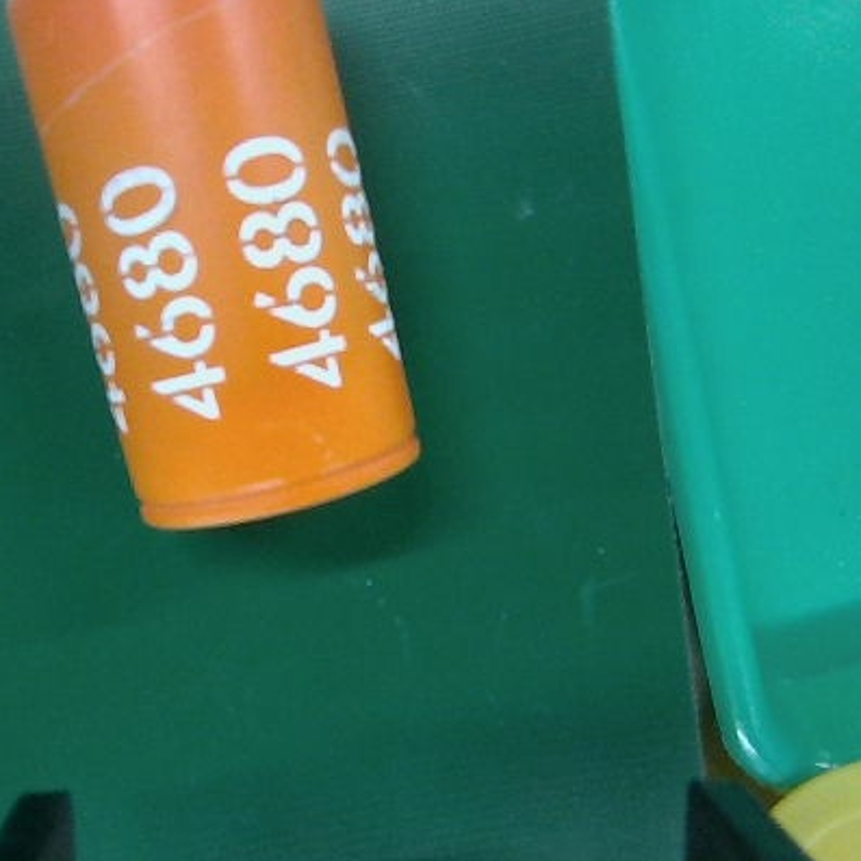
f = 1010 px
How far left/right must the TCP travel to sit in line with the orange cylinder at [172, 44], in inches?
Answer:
left: 1.1 inches
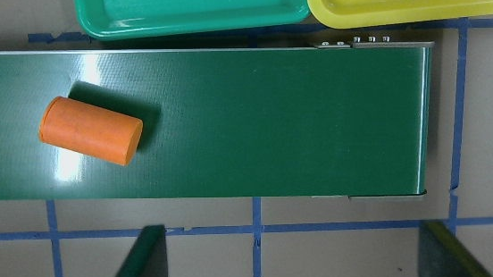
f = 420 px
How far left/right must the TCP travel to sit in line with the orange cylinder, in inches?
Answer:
left: 7.0 inches
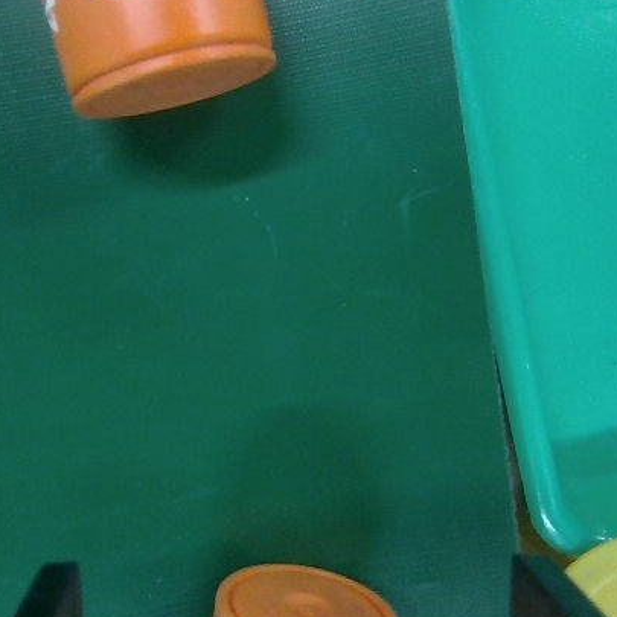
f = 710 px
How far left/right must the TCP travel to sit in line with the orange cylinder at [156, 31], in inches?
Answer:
left: 1.1 inches
